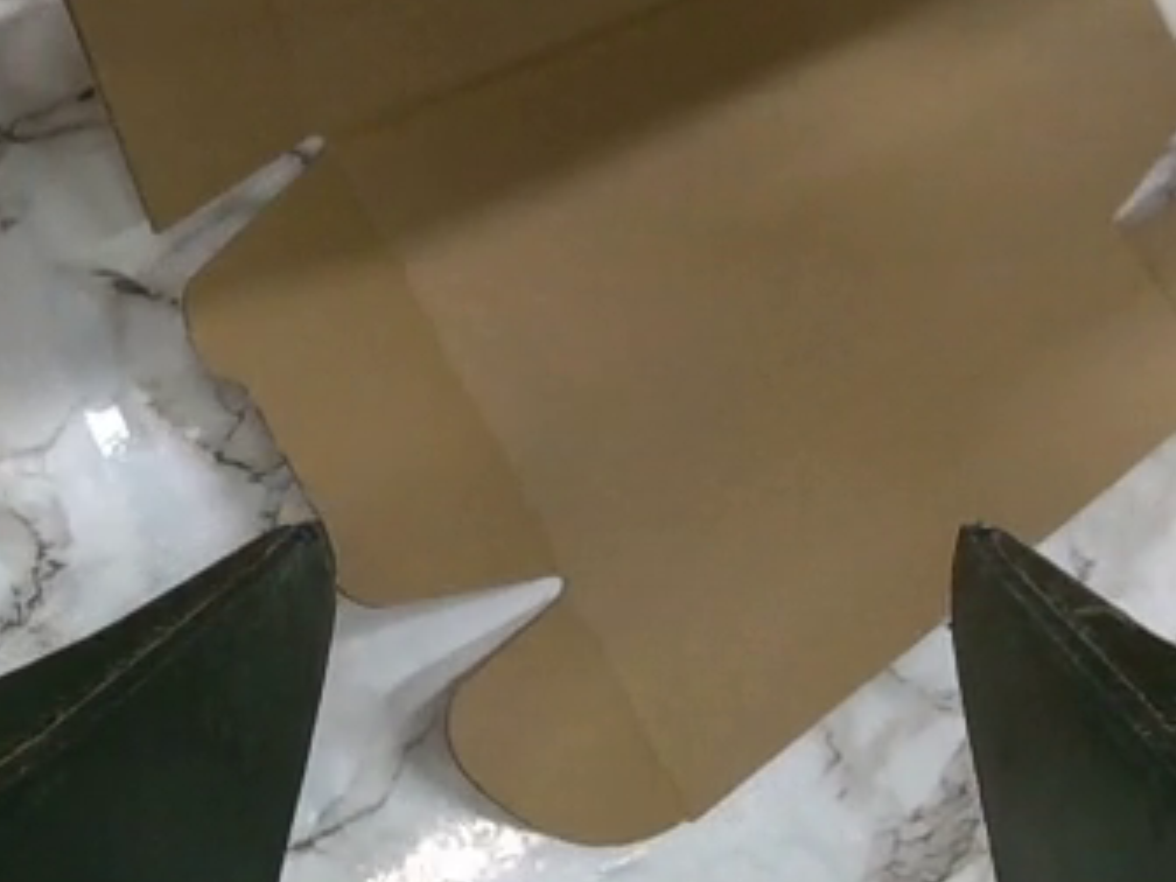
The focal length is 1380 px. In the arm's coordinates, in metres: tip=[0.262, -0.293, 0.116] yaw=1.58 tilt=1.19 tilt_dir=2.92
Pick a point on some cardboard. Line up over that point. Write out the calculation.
Cardboard: pixel (698, 271)
Spot straight below the gripper: (369, 633)
Error right in the picture ≈ 0.063 m
Error up in the picture ≈ 0.074 m
Picture right, in the arm's axes = (cos(yaw), sin(yaw)) = (cos(1.58), sin(1.58)) = (-0.009, 1.000)
Picture up, in the arm's axes = (-sin(yaw), cos(yaw)) = (-1.000, -0.009)
Move = error right × picture right + error up × picture up = 0.063 × (-0.009, 1.000) + 0.074 × (-1.000, -0.009) = (-0.075, 0.062) m
New position = tip + move = (0.262, -0.293) + (-0.075, 0.062) = (0.187, -0.231) m
Distance to move = √((-0.075)² + 0.062²) = 0.097 m
Lined up already (within 0.02 m)? 0.097 ≥ 0.02, so no
